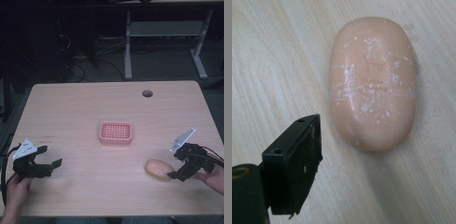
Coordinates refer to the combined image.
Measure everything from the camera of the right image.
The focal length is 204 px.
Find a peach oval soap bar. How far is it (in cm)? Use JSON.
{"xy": [373, 84], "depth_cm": 12.6}
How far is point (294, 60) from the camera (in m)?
0.157
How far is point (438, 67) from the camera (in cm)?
15.4
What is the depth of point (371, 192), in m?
0.144
